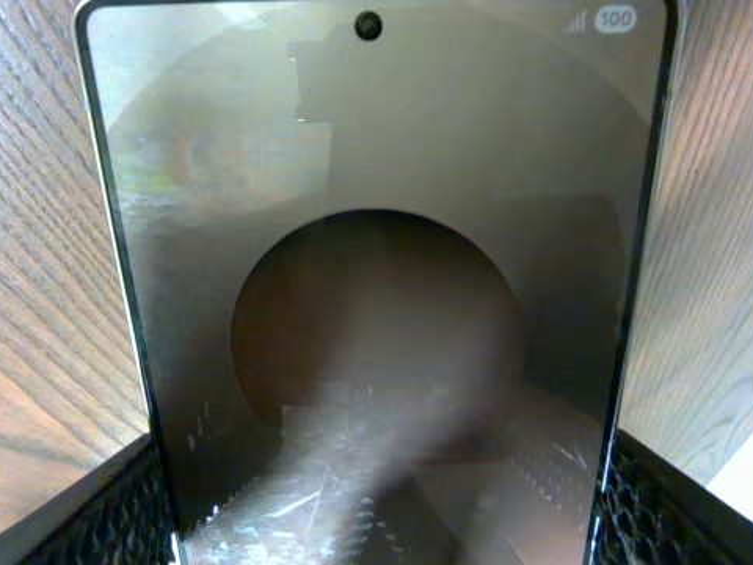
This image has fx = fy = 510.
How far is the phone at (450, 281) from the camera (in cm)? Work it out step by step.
Physical size ≈ 8.0 cm
Endpoints: (121, 281), (636, 281)
Size in the image = 636 − 121 = 515 px
Depth = focal length × physical size / size in the image = 510 × 8.0 / 515 = 7.9 cm
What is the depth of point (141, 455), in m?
0.08
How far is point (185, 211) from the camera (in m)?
0.08
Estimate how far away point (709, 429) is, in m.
0.55
